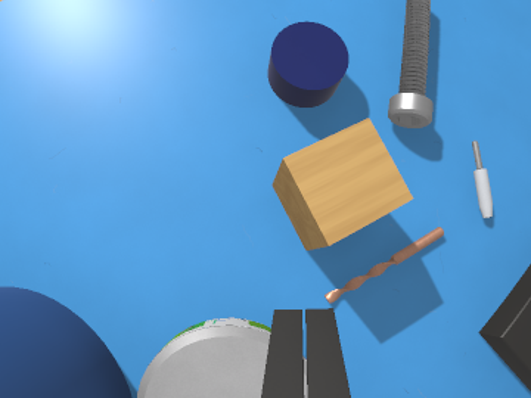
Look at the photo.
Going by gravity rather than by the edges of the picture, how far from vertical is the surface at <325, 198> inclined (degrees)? ~90°
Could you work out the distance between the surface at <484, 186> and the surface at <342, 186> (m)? ~0.11 m
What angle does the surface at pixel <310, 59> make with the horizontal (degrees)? ~0°
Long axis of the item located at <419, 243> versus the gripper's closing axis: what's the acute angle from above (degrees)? ~27°
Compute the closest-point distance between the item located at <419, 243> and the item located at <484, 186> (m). ~0.03 m
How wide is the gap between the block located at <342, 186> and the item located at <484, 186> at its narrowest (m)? ~0.07 m
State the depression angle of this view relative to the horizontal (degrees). ~80°
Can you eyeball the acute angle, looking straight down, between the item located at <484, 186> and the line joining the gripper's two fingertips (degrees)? ~85°
